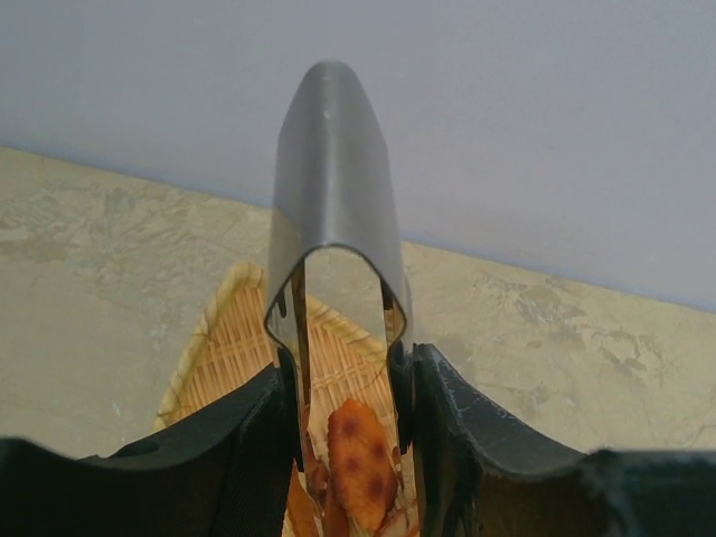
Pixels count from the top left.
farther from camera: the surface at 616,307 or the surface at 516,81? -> surface at 616,307
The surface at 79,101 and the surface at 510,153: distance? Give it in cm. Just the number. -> 29.8
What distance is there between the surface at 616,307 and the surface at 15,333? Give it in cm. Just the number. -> 45.5
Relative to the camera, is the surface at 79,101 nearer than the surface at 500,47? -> No
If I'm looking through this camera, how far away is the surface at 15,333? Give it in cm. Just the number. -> 32.4
